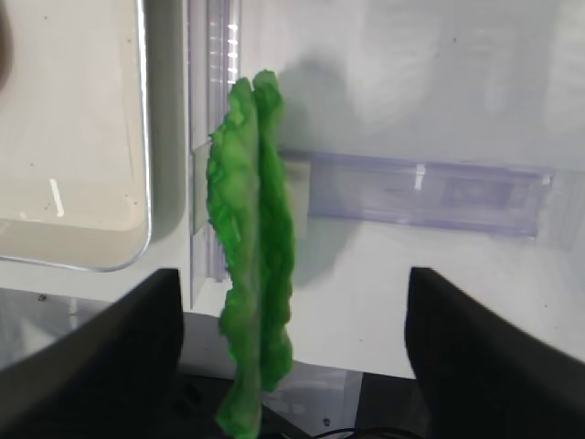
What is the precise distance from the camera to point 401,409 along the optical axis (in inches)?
22.70

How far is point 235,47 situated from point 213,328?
0.403 meters

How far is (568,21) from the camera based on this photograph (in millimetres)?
187

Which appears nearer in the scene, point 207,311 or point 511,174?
point 511,174

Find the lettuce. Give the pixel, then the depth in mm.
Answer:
[254,265], 118 mm

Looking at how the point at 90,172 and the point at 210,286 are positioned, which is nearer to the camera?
the point at 90,172

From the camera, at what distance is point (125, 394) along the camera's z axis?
0.085m

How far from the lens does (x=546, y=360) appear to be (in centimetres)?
7.4

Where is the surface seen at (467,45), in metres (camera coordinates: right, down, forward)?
(0.075, -0.069, 0.194)

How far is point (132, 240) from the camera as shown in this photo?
0.765 ft

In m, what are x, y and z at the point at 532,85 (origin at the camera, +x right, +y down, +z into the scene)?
(0.104, -0.053, 0.197)

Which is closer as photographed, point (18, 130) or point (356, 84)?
point (356, 84)

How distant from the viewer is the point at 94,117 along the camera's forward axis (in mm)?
219

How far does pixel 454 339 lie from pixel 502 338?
1.1cm

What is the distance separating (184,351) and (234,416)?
18.54 inches

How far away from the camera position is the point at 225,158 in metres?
0.113

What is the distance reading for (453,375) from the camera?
0.303 feet

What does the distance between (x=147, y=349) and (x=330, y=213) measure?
0.144 m
